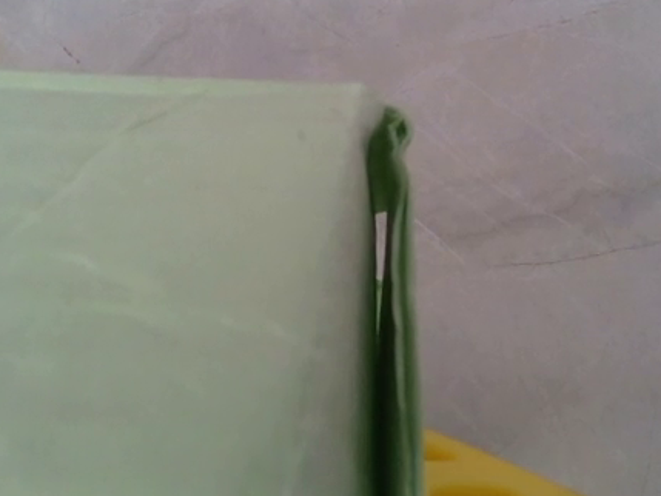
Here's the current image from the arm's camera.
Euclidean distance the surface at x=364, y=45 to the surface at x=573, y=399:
0.134 m
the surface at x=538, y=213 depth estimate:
0.166 m
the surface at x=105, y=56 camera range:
0.271 m
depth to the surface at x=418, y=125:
0.191 m
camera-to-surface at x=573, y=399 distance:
0.149 m
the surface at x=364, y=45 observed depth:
0.210 m
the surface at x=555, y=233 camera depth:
0.163 m
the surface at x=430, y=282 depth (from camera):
0.175 m
